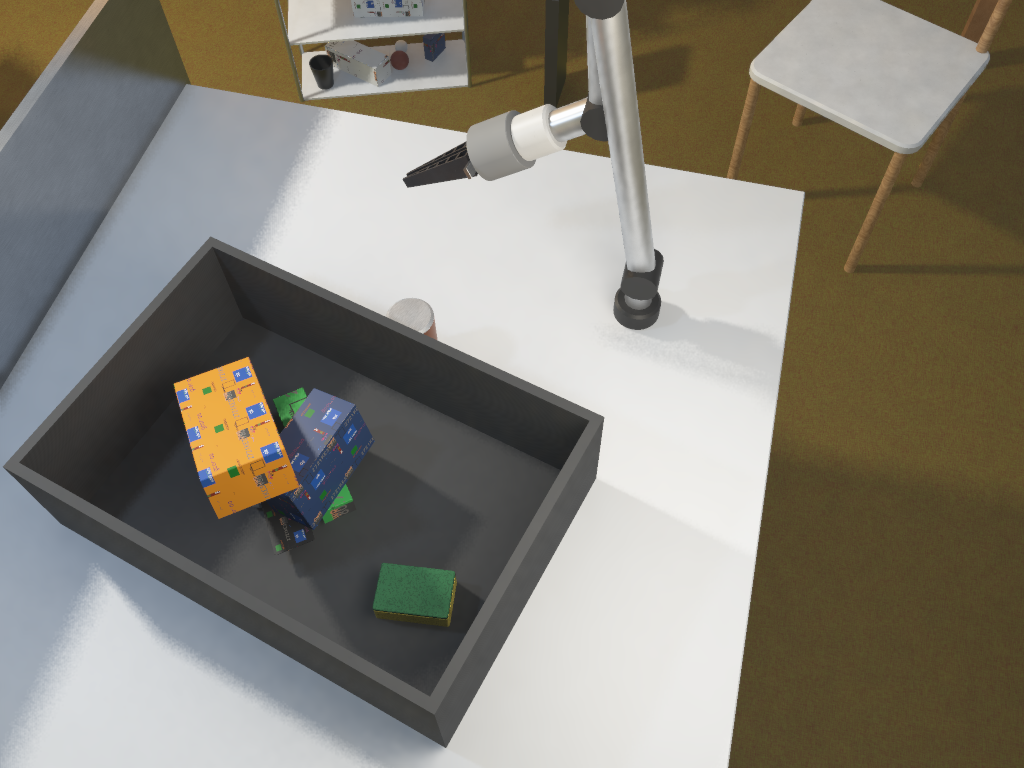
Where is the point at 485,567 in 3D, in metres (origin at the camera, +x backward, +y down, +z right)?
(-1.275, 0.237, -0.034)

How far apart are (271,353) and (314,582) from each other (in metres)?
0.37

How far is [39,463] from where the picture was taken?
121.0 centimetres

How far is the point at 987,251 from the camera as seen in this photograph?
102.83 inches

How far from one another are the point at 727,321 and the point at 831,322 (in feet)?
3.74

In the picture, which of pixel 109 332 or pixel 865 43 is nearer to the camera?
pixel 109 332

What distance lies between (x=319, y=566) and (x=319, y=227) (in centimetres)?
57.6

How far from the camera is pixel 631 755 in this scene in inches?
45.47

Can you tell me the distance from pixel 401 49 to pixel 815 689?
2.15 meters

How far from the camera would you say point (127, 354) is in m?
1.28

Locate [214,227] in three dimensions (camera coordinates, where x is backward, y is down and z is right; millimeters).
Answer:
(-1583, -251, -478)

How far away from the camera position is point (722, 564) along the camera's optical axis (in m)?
1.27

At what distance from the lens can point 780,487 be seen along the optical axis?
2.26m

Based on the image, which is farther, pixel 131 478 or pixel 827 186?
pixel 827 186

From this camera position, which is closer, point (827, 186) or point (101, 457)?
point (101, 457)

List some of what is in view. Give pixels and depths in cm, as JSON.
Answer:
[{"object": "box", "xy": [321, 455], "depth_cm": 122.7}]

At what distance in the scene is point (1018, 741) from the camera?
1968 millimetres

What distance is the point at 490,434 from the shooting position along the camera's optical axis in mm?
1369
